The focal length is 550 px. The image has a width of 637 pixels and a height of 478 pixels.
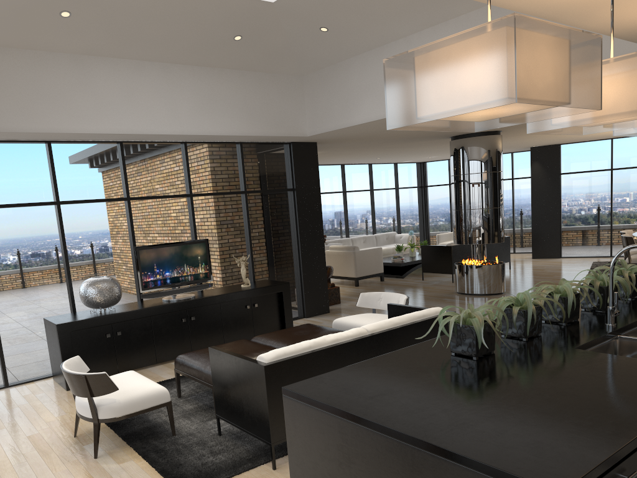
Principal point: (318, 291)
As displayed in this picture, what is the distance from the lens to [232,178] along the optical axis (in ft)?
25.8

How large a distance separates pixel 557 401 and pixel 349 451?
2.39 ft

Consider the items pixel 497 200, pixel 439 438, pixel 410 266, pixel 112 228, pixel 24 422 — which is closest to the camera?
pixel 439 438

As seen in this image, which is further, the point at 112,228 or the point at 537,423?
the point at 112,228

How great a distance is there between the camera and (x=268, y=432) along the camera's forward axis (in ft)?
12.4

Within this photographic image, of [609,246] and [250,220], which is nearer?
[250,220]

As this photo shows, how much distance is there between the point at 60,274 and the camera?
6.54m

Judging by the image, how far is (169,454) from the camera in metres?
4.14

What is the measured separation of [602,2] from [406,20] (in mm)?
3200

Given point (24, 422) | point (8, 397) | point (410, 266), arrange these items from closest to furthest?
point (24, 422) → point (8, 397) → point (410, 266)

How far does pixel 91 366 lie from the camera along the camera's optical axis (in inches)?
243

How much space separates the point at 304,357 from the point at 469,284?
6331 mm

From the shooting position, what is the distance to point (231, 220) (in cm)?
790

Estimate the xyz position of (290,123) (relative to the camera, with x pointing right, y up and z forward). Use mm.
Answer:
(-392, 2330, 7615)

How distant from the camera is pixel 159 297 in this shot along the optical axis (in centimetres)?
681

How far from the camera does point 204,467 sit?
12.7ft

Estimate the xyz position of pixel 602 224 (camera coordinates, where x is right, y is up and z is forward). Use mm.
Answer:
(6710, 1589, 12976)

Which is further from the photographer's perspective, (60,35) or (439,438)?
(60,35)

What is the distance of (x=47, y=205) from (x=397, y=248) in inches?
324

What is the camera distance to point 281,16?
20.0 feet

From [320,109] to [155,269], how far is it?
3.10 m

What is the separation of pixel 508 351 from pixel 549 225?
12.1 m

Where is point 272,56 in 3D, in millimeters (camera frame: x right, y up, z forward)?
(-578, 2972, 6938)
